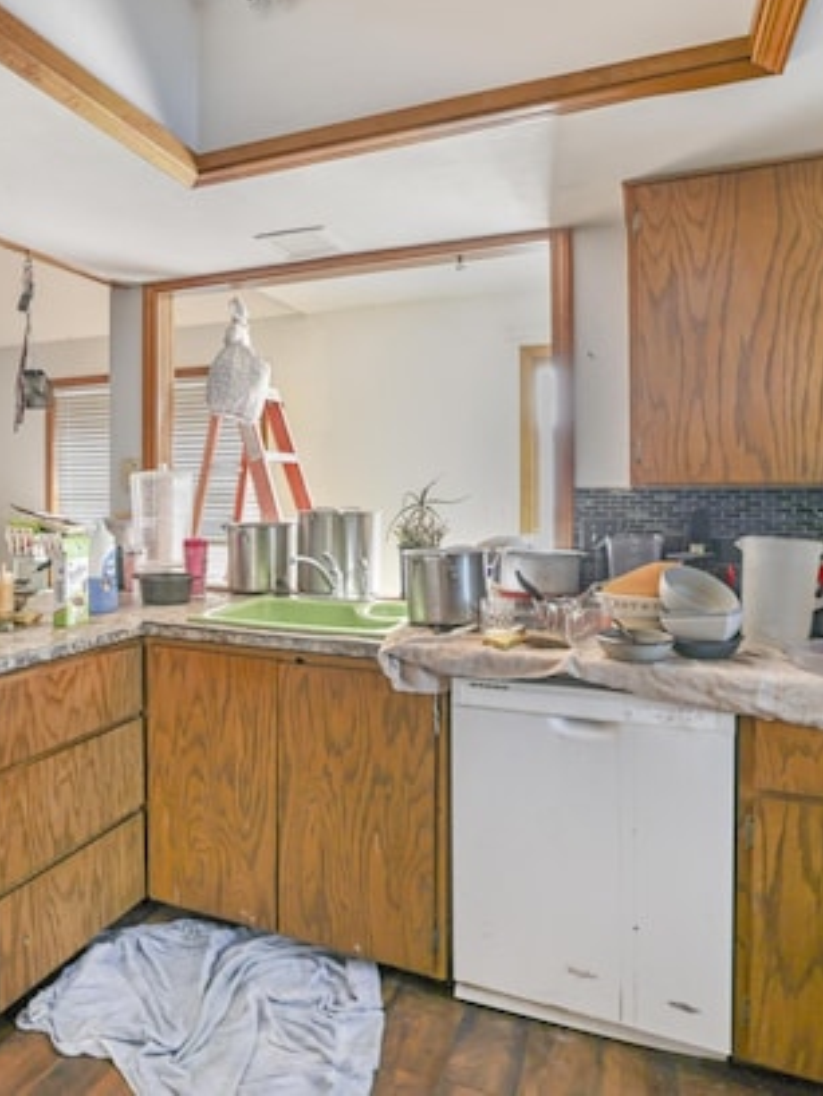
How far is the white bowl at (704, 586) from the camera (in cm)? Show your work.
Opposite edges: (658, 597), (739, 599)
Physical size ~ 17.9 cm
Size in pixels = sqrt((739 - 658)**2 + (599 - 597)**2) = 81 px
Focal length ~ 720 px
Distance = focal length * physical size / size in pixels = 720 * 17.9 / 81 = 159.1 cm
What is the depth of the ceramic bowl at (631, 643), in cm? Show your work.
Opposite edges: (599, 643), (673, 650)
Physical size ~ 16.0 cm
Size in pixels = sqrt((673 - 599)**2 + (650 - 643)**2) = 74 px
Distance = focal length * physical size / size in pixels = 720 * 16.0 / 74 = 155.7 cm
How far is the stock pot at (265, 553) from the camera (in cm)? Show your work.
Opposite edges: (260, 521), (260, 594)
Physical size ~ 26.4 cm
Size in pixels = 594 - 521 = 73 px
Distance = focal length * physical size / size in pixels = 720 * 26.4 / 73 = 260.4 cm
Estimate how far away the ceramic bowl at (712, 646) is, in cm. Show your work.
Opposite edges: (674, 650), (740, 645)
Physical size ~ 14.2 cm
Size in pixels = sqrt((740 - 674)**2 + (650 - 645)**2) = 66 px
Distance = focal length * physical size / size in pixels = 720 * 14.2 / 66 = 154.9 cm
